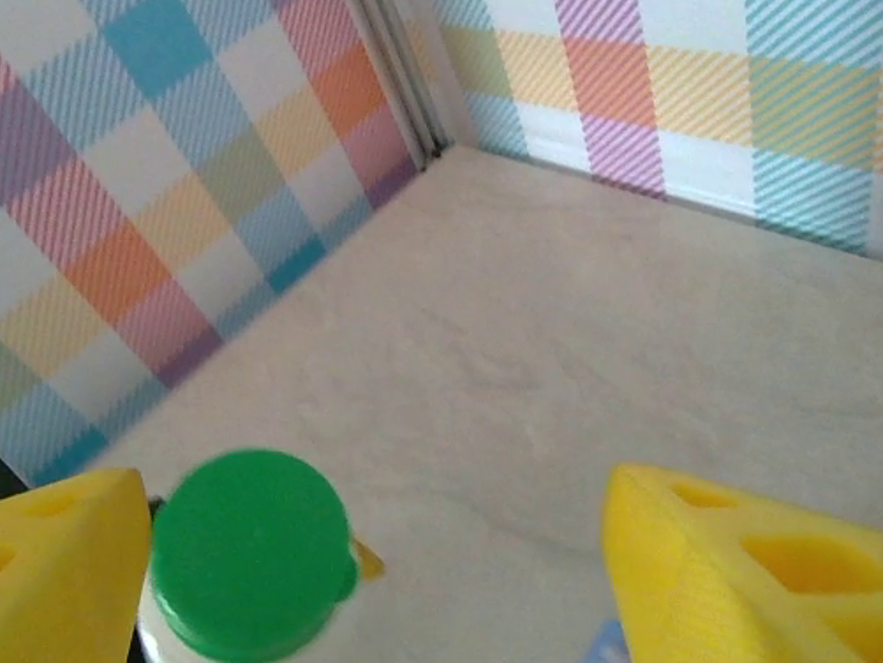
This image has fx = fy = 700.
Projected onto the approach axis, the distance from the fingertips to the green cap comes to 2 cm.
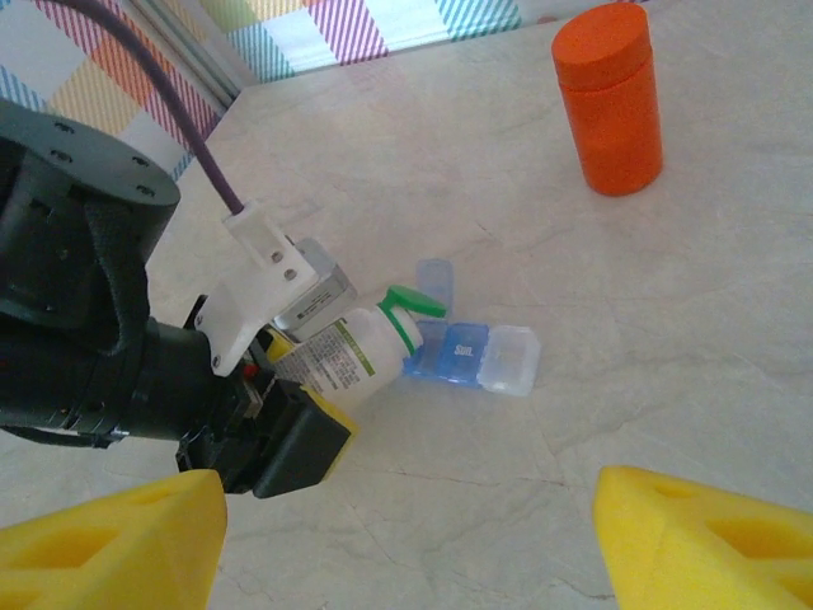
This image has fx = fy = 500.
Projected onto the approach axis, the distance from the fingertips to the orange cylindrical bottle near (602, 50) comes to 23 cm.
